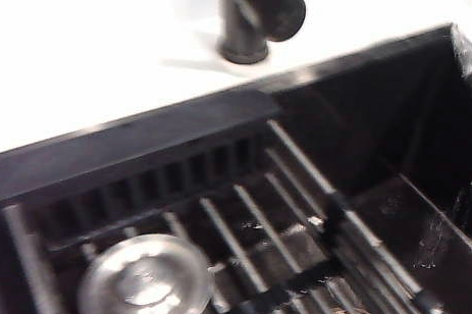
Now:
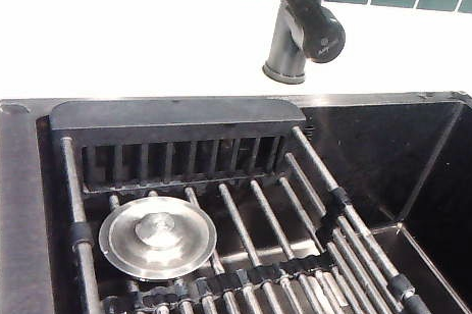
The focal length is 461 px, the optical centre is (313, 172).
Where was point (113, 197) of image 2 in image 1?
[85, 246]
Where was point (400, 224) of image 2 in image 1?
[403, 176]
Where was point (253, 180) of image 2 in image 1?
[237, 186]
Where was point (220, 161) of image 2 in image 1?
[196, 172]
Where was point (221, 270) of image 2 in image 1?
[224, 308]
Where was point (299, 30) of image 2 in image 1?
[249, 7]
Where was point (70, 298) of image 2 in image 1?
out of view
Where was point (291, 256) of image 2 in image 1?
[296, 269]
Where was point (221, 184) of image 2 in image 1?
[203, 198]
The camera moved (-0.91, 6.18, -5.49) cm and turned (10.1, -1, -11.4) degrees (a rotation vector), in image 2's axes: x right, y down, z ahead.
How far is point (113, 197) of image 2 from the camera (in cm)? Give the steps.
Match in image 1: (85, 246)
Lens distortion: small
Without the rotation = (85, 246) rotated by (-10.1, 1, 11.4) degrees = (68, 283)
Parallax in y = 283 - 197 = 86 px
Pixels from centre = 283 - 172 = 111 px
Depth = (focal length * move down - pixels from centre * move ahead) / parallax = (461 * 6.18 - 111 * (-5.49)) / 86 = (2848.98 - (-609.39)) / 86 = 3458.37 / 86 = 40.2 cm
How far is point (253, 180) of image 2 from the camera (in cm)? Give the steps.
Match in image 1: (237, 186)
Lens distortion: small
Without the rotation = (237, 186) rotated by (-10.1, 1, 11.4) degrees = (234, 253)
Parallax in y = 253 - 180 = 73 px
Pixels from centre = 253 - 172 = 81 px
Depth = (focal length * move down - pixels from centre * move ahead) / parallax = (461 * 6.18 - 81 * (-5.49)) / 73 = (2848.98 - (-444.69)) / 73 = 3293.67 / 73 = 45.1 cm
